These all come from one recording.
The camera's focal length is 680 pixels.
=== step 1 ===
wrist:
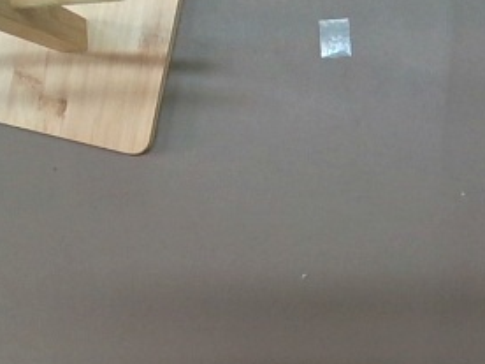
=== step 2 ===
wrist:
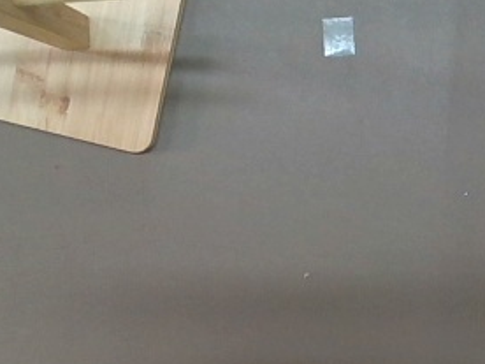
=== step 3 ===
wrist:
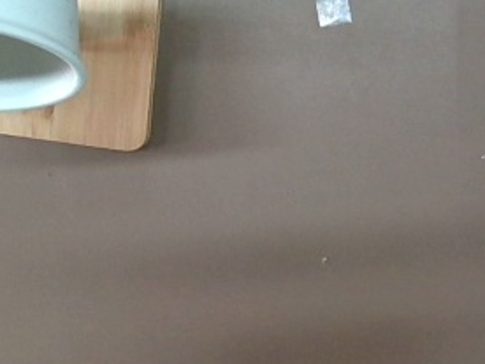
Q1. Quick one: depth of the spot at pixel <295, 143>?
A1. about 0.524 metres

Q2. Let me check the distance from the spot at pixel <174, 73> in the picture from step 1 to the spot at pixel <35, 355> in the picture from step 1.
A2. about 0.265 metres

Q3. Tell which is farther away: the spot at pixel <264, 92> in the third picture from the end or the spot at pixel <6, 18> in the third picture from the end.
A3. the spot at pixel <264, 92> in the third picture from the end

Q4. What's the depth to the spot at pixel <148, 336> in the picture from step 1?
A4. about 0.578 metres

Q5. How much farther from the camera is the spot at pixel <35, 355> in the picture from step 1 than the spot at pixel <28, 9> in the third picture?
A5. 0.337 metres

